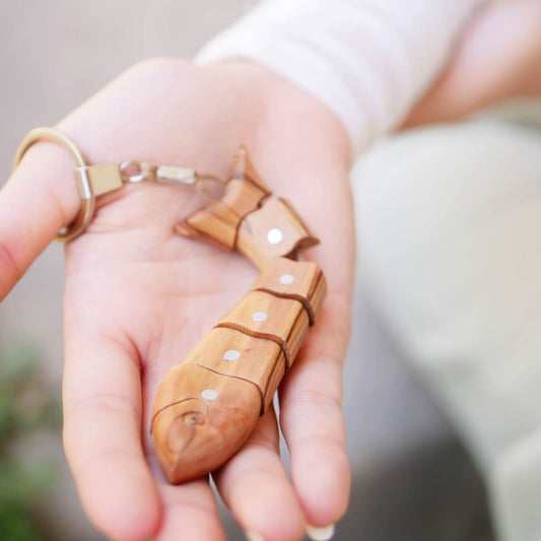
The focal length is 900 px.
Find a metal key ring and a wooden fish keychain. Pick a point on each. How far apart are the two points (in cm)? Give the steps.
Metal key ring: pixel (81, 163), depth ~ 25.3 cm
Wooden fish keychain: pixel (246, 332), depth ~ 23.1 cm
Offset in the image plane ~ 6.5 cm
Depth offset = 25.3 - 23.1 = 2.2 cm
Straight-line distance = sqrt(offset in the image plane**2 + depth offset**2) = sqrt(6.5**2 + 2.2**2) = 6.9 cm
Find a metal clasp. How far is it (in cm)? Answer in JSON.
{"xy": [165, 175], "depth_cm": 27.0}
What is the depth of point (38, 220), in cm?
23.7
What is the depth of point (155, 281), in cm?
25.2
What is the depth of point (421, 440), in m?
0.403
